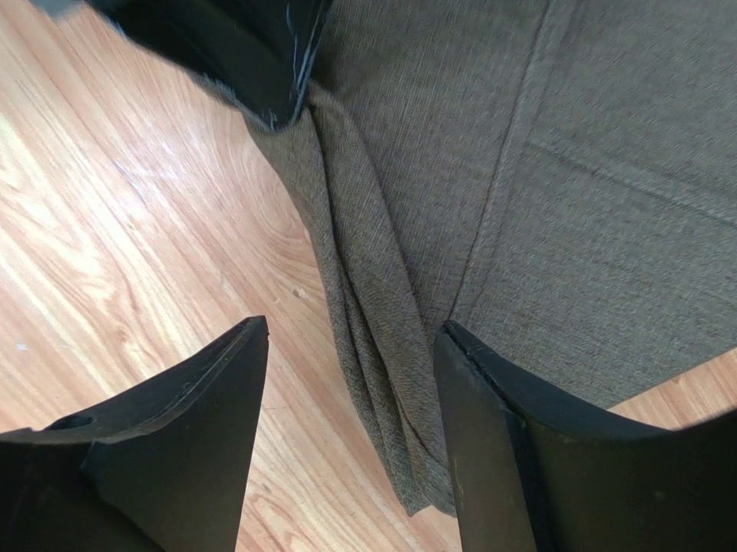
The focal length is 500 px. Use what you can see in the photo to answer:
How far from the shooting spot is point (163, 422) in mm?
74

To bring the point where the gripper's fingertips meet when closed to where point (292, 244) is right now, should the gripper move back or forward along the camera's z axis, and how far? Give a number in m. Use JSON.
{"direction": "forward", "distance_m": 0.057}

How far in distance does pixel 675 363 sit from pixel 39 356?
28.1cm

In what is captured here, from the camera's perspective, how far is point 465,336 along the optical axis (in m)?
0.127

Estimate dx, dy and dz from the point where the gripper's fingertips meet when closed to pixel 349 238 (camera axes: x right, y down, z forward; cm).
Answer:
(-0.1, -3.1, 4.7)

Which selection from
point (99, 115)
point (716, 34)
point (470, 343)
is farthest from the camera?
point (716, 34)

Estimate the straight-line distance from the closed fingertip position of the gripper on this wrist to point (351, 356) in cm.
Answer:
5.8

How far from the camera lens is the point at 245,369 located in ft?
0.397

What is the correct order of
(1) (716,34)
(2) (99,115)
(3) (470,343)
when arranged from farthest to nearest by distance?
(1) (716,34) → (2) (99,115) → (3) (470,343)

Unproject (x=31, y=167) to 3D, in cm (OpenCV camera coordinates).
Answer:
(-13.5, -4.4, 19.2)

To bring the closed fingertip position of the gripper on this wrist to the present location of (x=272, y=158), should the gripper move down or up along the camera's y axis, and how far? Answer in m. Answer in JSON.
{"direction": "up", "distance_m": 0.064}

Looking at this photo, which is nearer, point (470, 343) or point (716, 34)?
point (470, 343)

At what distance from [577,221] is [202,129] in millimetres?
163

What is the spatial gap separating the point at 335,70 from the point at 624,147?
5.00 inches

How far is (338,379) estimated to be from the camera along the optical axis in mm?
216

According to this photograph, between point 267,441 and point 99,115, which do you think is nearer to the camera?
point 99,115

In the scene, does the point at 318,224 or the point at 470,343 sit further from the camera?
the point at 318,224

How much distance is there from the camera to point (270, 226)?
204mm

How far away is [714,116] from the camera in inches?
8.54

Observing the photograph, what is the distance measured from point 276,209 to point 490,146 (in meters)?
0.093

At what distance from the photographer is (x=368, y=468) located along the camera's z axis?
22.3 centimetres

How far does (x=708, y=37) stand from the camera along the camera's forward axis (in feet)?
0.695

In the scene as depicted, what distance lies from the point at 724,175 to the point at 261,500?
0.822ft

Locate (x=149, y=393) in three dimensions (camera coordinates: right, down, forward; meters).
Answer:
(-0.040, 0.022, 0.089)

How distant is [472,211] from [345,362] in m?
0.083

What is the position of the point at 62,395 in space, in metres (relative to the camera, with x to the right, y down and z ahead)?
(-0.131, 0.051, 0.205)

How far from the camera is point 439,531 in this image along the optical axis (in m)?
0.230
